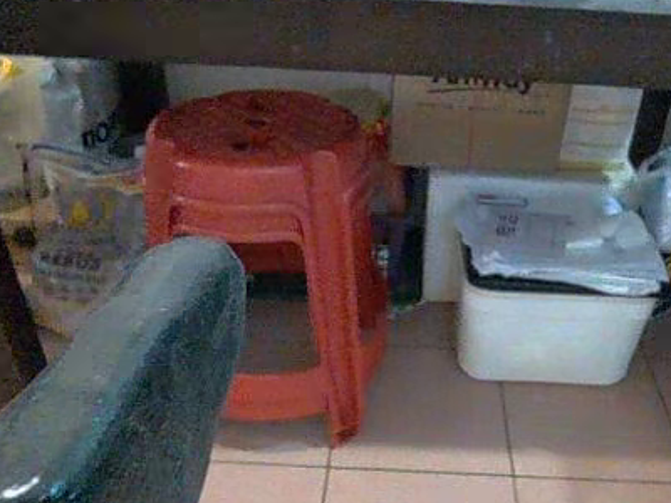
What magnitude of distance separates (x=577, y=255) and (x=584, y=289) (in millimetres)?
53

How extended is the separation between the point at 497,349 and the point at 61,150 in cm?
78.9

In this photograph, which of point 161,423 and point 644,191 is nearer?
point 161,423

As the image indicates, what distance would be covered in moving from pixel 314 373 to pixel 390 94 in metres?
0.491

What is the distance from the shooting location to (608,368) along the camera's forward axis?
3.648 feet

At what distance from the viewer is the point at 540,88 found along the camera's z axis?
1.097 meters

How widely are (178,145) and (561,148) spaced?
0.657 m

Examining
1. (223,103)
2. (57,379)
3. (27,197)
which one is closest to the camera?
(57,379)

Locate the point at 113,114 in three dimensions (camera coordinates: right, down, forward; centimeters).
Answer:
(-40.8, -25.6, 132.1)

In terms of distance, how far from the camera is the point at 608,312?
103.4cm

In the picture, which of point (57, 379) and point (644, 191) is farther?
point (644, 191)

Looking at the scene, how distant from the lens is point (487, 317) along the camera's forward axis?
42.19 inches

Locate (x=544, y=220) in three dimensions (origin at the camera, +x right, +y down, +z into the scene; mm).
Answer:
(348, -52, 1097)

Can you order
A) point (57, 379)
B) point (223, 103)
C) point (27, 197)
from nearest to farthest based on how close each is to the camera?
point (57, 379) → point (223, 103) → point (27, 197)

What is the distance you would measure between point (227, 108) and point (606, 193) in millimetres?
642

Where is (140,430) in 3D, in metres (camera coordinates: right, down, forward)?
(-0.019, 0.017, 0.069)

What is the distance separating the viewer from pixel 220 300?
9.1cm

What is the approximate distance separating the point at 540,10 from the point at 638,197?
635 millimetres

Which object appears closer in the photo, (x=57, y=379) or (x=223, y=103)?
(x=57, y=379)

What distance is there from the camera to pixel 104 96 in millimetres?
1283

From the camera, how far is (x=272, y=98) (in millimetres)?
1024

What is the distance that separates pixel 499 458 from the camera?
1.036 m

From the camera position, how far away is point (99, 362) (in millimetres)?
70
